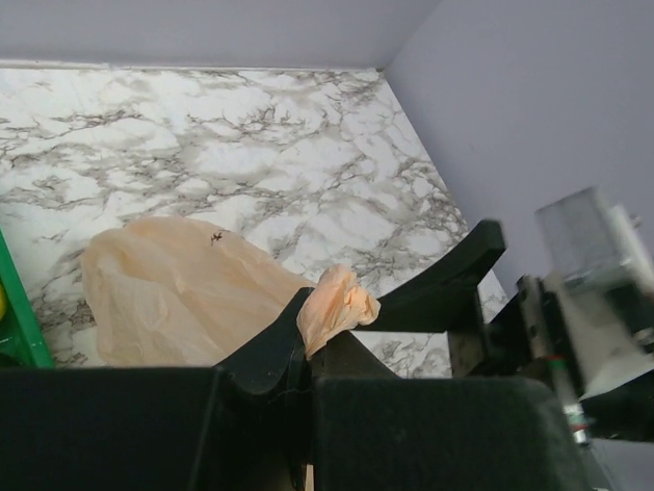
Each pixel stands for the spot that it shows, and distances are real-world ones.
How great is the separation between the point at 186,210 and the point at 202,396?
511 millimetres

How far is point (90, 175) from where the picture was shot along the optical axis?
0.474 m

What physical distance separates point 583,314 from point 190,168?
49.2 cm

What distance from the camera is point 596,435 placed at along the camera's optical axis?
200 mm

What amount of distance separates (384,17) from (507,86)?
0.826ft

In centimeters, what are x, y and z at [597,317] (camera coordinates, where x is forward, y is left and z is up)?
(16.1, -10.9, -2.9)

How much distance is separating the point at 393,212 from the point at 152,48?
0.442 m

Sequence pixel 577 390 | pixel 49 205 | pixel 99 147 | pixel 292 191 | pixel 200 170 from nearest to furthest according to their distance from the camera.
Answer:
pixel 577 390 < pixel 49 205 < pixel 99 147 < pixel 200 170 < pixel 292 191

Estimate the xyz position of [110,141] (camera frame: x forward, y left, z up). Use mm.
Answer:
(503, 267, 128)

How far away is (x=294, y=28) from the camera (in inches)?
25.70

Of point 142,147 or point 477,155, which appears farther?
point 477,155

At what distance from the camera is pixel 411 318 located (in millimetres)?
265

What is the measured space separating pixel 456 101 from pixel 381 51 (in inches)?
7.29

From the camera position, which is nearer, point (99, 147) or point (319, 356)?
point (319, 356)

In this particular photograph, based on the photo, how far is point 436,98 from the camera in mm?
824

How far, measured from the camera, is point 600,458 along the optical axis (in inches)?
28.47

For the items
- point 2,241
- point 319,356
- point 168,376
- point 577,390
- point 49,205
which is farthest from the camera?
point 49,205

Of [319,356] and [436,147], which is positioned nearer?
[319,356]

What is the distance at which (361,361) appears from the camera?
82mm

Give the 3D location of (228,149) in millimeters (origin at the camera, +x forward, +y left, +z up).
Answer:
(587, 142, 138)

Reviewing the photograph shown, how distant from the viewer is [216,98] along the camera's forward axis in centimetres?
61.5

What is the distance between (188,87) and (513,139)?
0.555 meters

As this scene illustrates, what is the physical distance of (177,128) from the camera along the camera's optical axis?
1.832 ft
